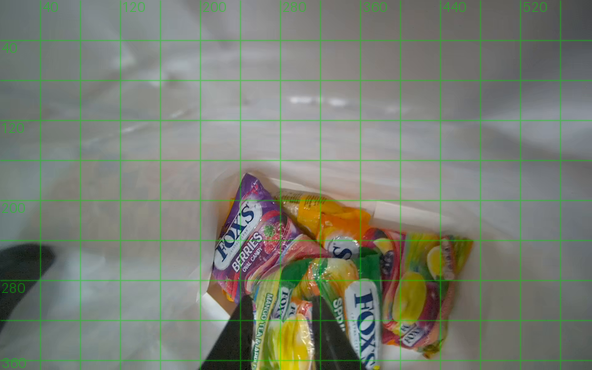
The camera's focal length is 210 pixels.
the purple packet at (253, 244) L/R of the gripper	left
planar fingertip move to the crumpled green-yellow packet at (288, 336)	right: 0.6 cm / down: 11.3 cm
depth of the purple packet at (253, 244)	24.6 cm
